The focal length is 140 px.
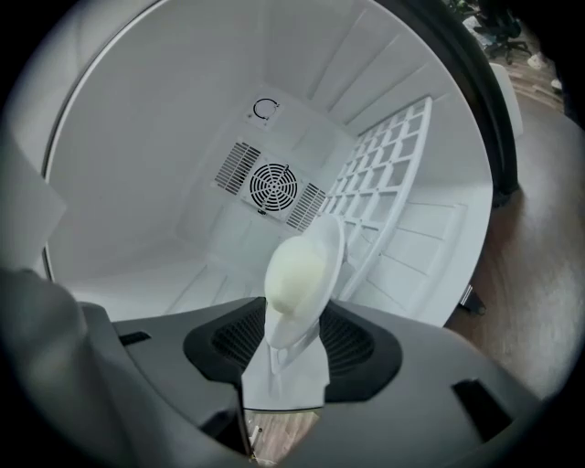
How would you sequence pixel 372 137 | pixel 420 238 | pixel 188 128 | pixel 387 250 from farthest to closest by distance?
pixel 387 250 > pixel 420 238 > pixel 372 137 > pixel 188 128

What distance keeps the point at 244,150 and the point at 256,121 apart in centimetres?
5.9

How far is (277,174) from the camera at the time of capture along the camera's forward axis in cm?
22.8

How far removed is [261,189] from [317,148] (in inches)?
5.07

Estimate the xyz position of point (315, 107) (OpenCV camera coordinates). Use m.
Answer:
(0.042, -0.231, 0.202)

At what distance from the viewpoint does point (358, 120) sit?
0.186 metres

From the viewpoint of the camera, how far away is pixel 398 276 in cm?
20.8

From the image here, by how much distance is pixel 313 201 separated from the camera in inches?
10.02

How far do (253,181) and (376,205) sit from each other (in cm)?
19.1

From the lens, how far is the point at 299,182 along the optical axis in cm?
24.0

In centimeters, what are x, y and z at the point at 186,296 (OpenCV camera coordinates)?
(-13.5, 8.1, 14.0)

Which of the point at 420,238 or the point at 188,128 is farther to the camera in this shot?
the point at 420,238

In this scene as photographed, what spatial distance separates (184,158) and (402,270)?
16.25 inches

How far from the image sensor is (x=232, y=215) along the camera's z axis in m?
0.232

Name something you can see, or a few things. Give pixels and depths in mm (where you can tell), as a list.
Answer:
- white wire rack [384, 174]
- fan grille [272, 185]: 229 mm

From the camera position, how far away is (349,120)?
0.196m

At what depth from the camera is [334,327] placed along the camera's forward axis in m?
0.077

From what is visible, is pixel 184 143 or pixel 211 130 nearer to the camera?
pixel 184 143
